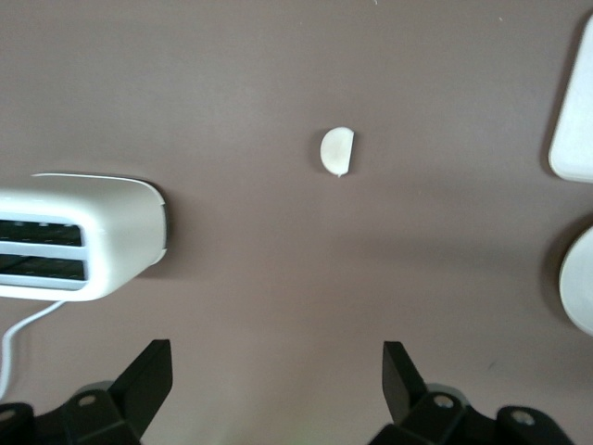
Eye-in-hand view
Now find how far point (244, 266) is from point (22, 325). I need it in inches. Best guess: 16.0in.
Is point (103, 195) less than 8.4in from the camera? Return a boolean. False
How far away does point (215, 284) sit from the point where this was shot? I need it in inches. Estimated at 22.7in.
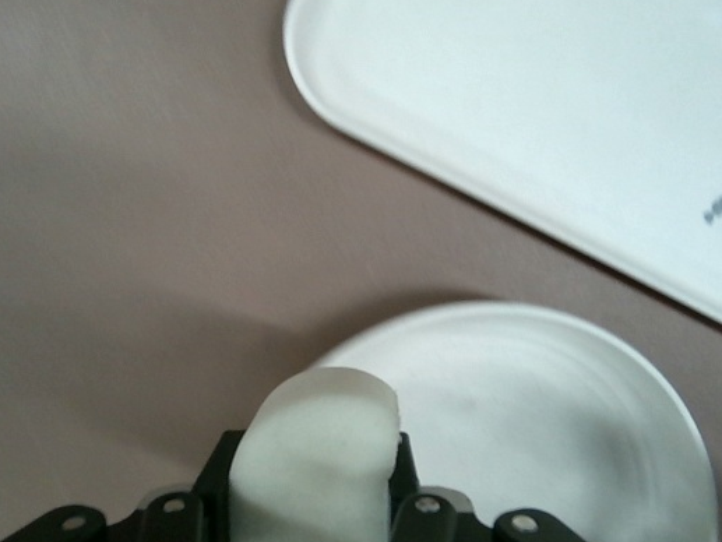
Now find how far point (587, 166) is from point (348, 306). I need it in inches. Best guess: 4.4in.
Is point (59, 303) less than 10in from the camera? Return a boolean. True
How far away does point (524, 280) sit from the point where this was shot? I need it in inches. Estimated at 8.9in.
